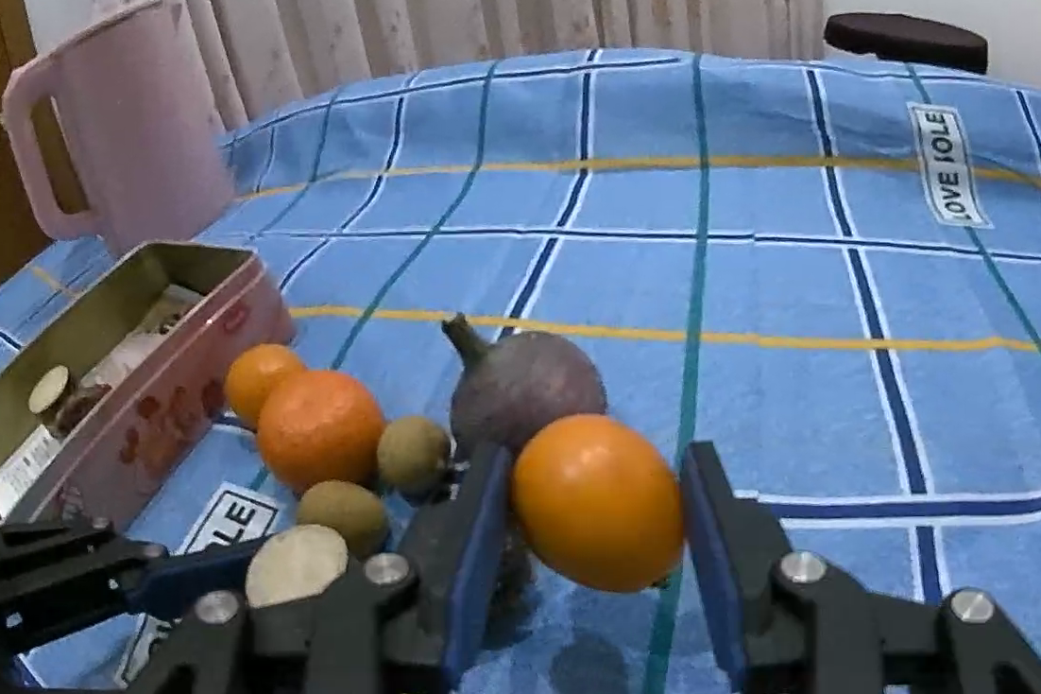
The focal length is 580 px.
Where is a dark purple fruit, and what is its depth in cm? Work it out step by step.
Pixel: (520, 382)
Opposite edges: (456, 387), (599, 375)
Size in the image = √((599 − 456)² + (387 − 375)²) = 144 px
Real size ≈ 4.3 cm
Distance = focal length × real size ÷ size in the image = 580 × 4.3 ÷ 144 = 17.3 cm
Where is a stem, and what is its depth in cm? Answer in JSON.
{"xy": [468, 343], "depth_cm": 16.6}
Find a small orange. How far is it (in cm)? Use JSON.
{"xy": [321, 420], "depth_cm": 17.4}
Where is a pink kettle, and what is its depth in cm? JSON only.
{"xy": [137, 117], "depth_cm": 34.4}
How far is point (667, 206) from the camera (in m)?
0.319
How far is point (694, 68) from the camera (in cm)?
35.3
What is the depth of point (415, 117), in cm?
41.7
